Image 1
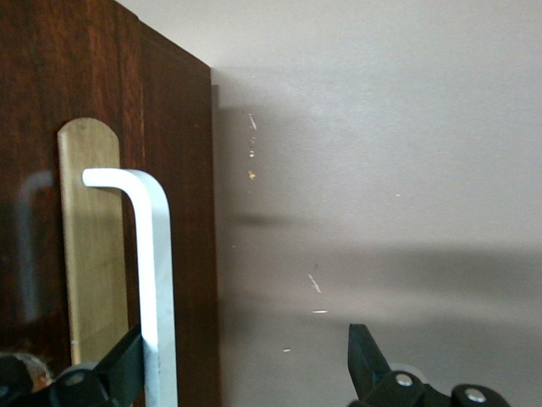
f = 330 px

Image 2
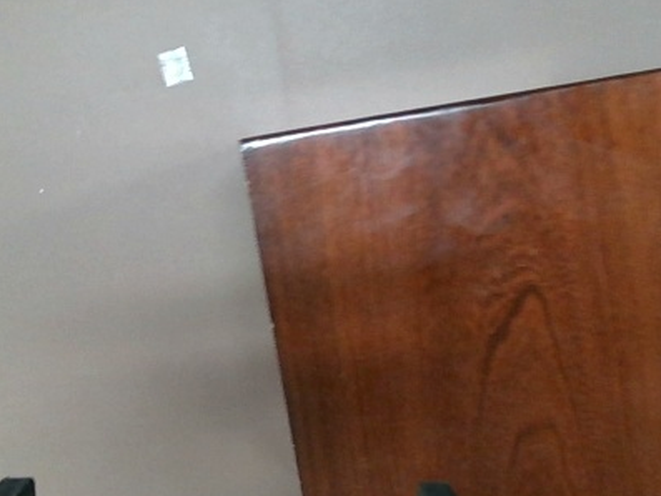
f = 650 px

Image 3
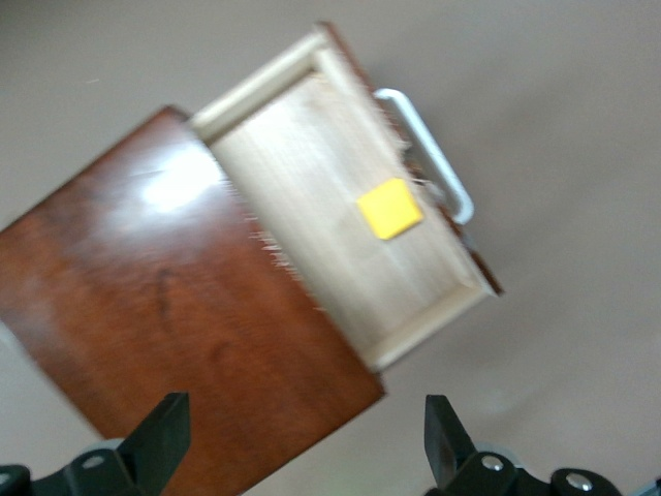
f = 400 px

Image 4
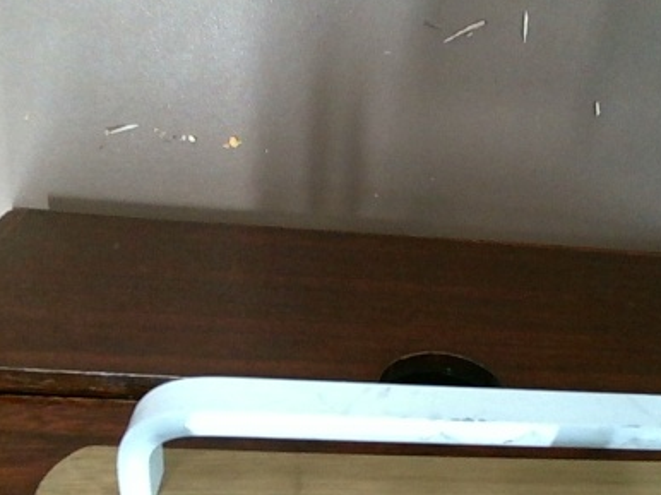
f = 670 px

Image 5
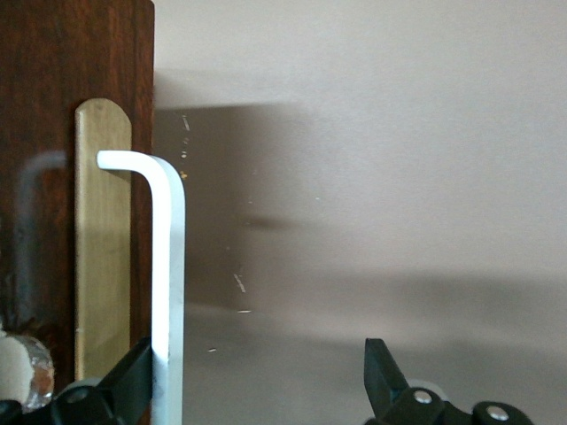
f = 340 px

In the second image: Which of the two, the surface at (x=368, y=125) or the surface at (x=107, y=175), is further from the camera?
The surface at (x=107, y=175)
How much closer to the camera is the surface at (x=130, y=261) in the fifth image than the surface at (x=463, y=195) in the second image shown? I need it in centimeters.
22.7cm
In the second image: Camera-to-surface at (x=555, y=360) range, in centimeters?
40.8cm
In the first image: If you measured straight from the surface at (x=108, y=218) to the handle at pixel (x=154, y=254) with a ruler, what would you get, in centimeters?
4.2cm
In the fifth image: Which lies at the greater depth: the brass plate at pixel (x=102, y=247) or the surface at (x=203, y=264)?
The surface at (x=203, y=264)
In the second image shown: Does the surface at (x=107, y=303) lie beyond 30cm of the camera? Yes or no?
Yes
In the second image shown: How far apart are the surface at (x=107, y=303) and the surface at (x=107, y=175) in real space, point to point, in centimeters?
11.9cm
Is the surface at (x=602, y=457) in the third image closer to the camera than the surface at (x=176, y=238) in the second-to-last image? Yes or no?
No
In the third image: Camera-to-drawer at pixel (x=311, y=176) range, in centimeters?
45.5cm
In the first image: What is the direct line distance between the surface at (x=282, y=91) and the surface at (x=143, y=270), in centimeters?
18.6cm
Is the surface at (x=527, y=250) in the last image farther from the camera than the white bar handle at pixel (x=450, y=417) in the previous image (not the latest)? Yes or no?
Yes
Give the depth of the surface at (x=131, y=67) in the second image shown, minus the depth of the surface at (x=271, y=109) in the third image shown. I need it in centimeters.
11.6cm
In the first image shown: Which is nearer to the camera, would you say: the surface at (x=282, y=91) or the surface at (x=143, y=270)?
The surface at (x=143, y=270)
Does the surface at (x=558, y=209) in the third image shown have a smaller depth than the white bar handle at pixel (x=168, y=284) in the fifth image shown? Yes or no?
No
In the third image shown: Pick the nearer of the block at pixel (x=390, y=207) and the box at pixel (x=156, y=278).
The box
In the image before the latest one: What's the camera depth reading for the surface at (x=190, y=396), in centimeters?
14.7cm
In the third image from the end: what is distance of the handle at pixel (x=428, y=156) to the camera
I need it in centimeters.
44.0cm
